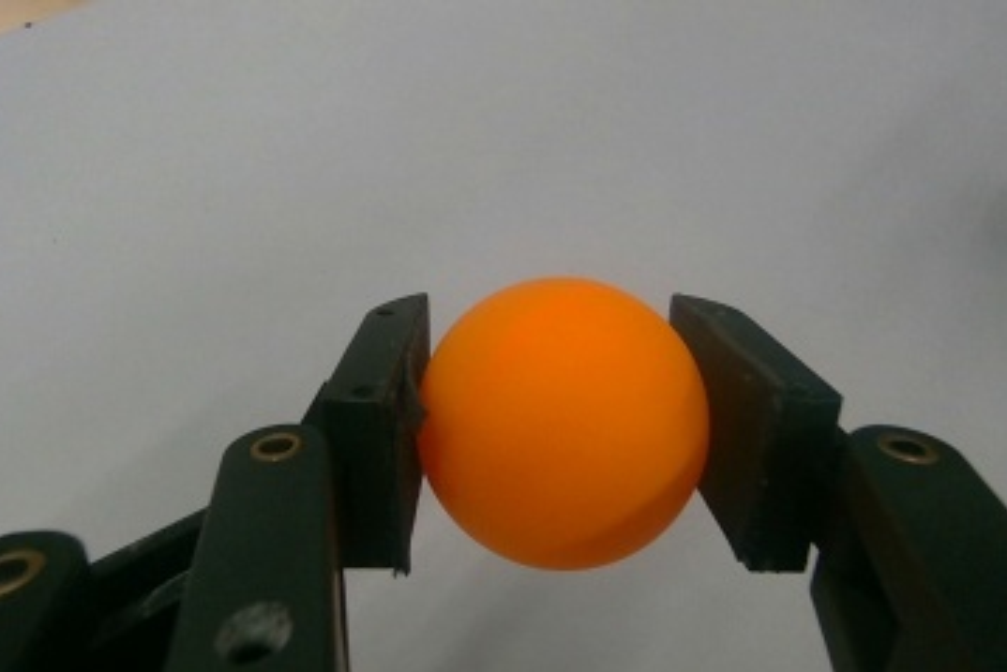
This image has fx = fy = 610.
The span of the orange ball @ x=566, y=423 from edge to edge is 4.0 cm.
